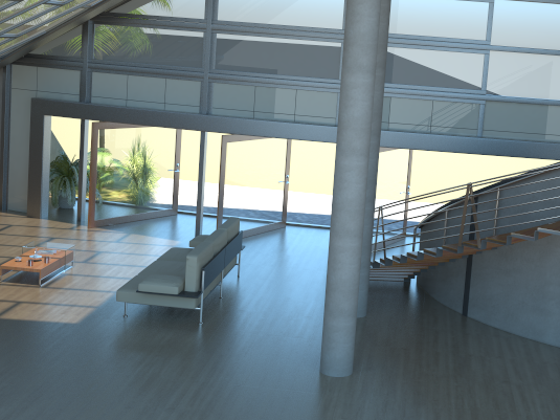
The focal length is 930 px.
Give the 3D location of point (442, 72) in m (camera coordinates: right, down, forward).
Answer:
(2.86, -2.42, 16.13)

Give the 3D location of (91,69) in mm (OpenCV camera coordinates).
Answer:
(-3515, -2632, 17569)

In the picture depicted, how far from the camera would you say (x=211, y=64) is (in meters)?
16.8

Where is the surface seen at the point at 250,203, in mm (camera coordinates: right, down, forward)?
(-542, -123, 17538)

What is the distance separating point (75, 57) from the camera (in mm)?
17659

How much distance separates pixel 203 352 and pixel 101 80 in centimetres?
787

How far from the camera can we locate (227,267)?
46.3ft

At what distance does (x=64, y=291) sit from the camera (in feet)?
44.2

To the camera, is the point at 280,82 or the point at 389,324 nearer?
the point at 389,324

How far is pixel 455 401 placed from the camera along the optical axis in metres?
10.2

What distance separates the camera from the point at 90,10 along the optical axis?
1634 centimetres

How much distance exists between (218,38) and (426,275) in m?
5.82

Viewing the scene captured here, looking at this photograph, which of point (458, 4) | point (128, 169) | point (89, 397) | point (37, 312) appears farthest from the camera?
point (128, 169)

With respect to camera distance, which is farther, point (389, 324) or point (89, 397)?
point (389, 324)

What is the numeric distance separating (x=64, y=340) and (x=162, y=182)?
766 cm

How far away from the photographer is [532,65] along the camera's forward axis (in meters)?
16.0

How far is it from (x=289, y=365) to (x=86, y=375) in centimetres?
229

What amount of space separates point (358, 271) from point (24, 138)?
992cm

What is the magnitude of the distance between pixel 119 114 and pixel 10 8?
3580 millimetres

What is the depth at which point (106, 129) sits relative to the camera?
57.2 feet

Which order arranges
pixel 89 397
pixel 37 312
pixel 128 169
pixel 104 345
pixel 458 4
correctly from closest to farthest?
pixel 89 397 < pixel 104 345 < pixel 37 312 < pixel 458 4 < pixel 128 169

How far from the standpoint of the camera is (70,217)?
18421 mm

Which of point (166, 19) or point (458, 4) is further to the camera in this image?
point (166, 19)
